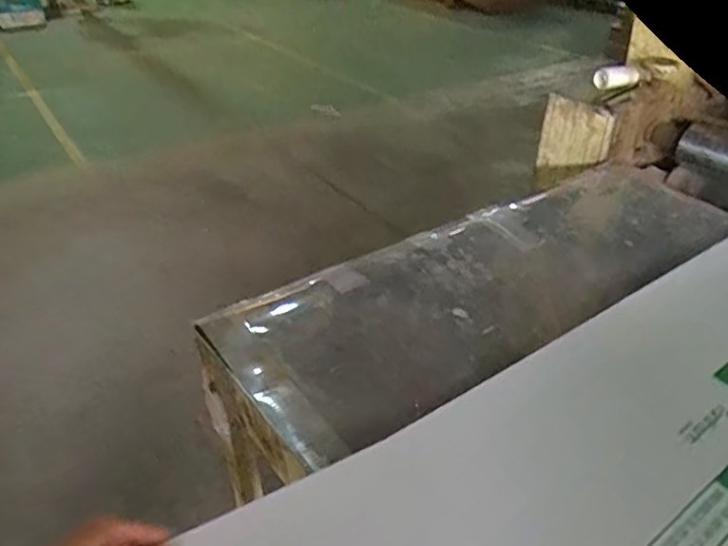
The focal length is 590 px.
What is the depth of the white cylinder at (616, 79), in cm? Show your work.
Endpoints: (592, 80), (640, 75)
Physical size: about 10.2 cm
Apparent size = sqrt((640 - 592)^2 + (80 - 75)^2) = 48 px
Distance = focal length * physical size / apparent size = 590 * 10.2 / 48 = 125.4 cm
